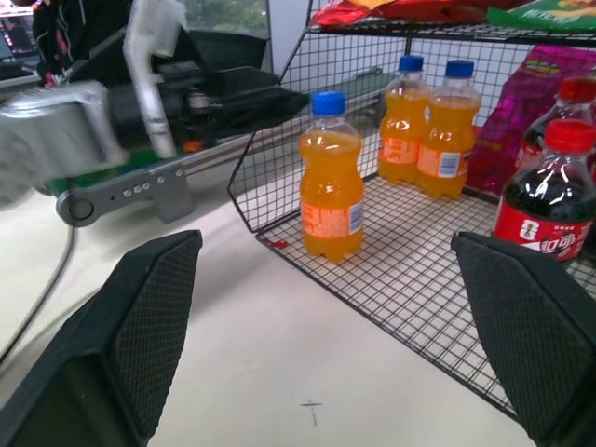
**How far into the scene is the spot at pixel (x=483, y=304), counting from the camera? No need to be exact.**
86 millimetres.

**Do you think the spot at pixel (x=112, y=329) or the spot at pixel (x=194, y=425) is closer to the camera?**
The spot at pixel (x=112, y=329).

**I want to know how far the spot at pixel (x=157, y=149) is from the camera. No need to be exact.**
246 millimetres.

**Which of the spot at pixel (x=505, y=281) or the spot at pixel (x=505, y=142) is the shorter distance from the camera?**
The spot at pixel (x=505, y=281).

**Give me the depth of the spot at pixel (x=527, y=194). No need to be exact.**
263 millimetres.

